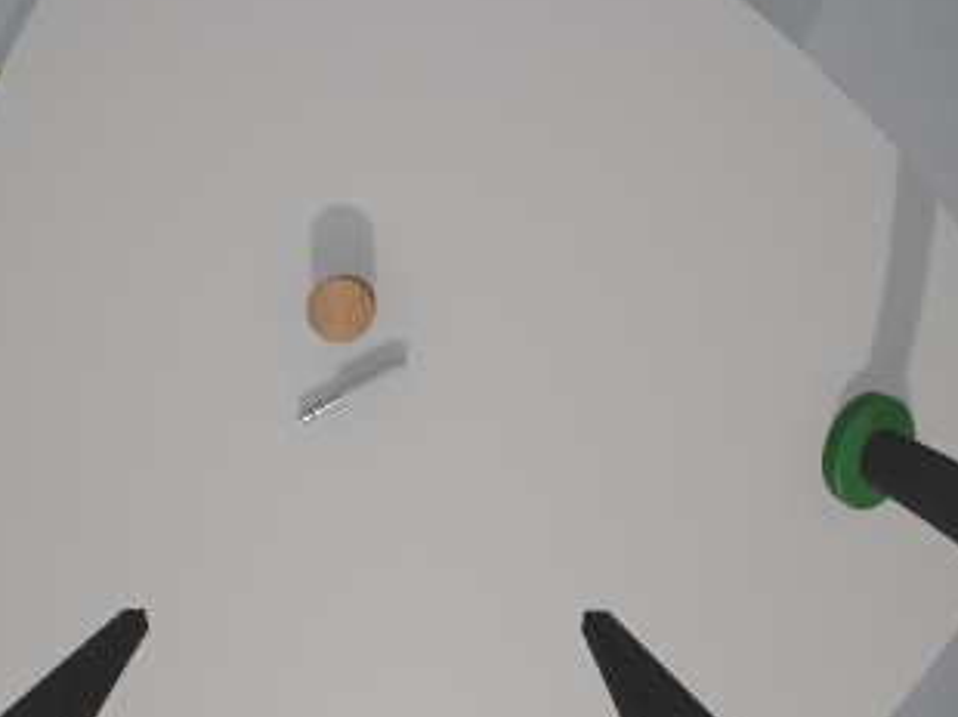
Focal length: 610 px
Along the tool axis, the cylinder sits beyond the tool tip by 20.9 cm.
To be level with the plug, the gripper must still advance 22.9 cm.
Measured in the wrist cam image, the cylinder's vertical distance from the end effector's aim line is 5.3 cm up.
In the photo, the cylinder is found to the left of the gripper.
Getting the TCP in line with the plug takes 1.6 cm to the left and 0.5 cm up.
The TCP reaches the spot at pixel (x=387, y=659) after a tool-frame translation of 0.0 cm to the right, 19.9 cm down and 24.2 cm forward.
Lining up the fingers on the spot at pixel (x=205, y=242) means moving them 10.6 cm to the left and 9.2 cm up.
